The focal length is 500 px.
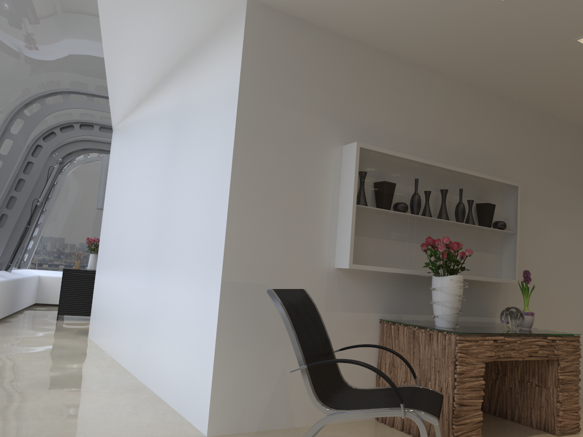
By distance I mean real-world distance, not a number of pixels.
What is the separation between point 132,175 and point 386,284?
10.7 feet

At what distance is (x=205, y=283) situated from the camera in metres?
3.48

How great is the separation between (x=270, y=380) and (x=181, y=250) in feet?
4.15

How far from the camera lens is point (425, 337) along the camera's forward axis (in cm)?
349

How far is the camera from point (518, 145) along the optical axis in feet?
16.2

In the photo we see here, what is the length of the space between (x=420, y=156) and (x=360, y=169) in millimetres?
826

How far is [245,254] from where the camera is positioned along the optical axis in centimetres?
335

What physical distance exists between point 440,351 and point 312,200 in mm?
1356

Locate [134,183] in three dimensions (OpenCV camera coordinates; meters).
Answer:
(-1.76, -0.39, 5.63)

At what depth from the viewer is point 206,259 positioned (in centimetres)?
351

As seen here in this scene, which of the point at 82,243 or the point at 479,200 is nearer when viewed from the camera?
the point at 479,200

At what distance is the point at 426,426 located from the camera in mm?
3369

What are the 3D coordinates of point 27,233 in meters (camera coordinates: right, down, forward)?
(-4.70, 0.27, 8.99)

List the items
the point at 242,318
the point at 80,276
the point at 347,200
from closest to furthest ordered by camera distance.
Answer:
the point at 242,318
the point at 347,200
the point at 80,276

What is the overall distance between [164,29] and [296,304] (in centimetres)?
252

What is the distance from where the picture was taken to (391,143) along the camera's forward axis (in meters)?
4.08

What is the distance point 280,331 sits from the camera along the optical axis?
11.3 ft

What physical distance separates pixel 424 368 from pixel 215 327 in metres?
1.45

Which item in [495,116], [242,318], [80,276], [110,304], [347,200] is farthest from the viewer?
[80,276]

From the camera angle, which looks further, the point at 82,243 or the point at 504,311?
the point at 82,243

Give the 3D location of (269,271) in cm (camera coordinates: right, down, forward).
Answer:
(-15, 36, 343)

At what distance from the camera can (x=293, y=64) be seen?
143 inches

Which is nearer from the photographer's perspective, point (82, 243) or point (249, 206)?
point (249, 206)
